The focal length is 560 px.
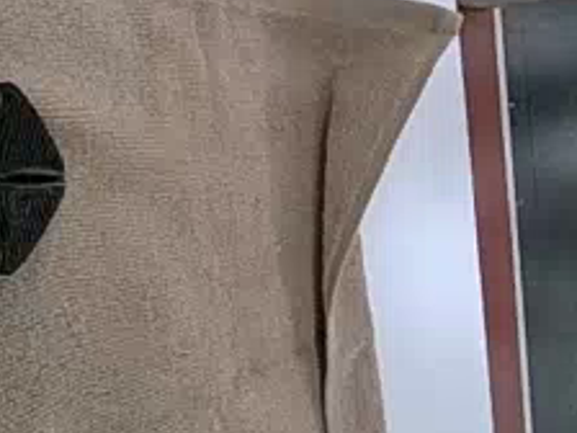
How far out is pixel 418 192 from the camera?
1.326 ft

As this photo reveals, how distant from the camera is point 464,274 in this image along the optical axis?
45.2cm

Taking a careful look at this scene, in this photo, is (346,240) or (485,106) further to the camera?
(485,106)

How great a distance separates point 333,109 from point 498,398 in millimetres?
2684

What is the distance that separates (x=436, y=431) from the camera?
425 mm

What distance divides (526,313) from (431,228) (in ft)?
9.238

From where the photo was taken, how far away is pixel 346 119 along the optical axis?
1.117 feet

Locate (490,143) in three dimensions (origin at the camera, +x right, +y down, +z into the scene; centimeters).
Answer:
(91.4, -34.0, 261.5)

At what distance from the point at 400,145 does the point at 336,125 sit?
0.221 feet

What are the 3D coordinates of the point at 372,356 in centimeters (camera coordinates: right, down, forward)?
(5.2, 8.9, 37.1)

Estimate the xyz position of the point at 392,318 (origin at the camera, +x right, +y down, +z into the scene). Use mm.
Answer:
(68, 67, 384)

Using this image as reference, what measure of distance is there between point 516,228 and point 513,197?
0.153 metres

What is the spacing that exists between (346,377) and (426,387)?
87mm

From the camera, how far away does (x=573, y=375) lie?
3.537 meters

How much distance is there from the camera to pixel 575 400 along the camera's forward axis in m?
3.559

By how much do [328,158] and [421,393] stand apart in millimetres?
186

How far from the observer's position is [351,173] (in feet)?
1.121

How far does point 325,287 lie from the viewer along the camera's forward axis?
13.51 inches

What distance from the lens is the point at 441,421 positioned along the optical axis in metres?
0.429

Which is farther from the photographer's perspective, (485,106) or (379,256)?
(485,106)
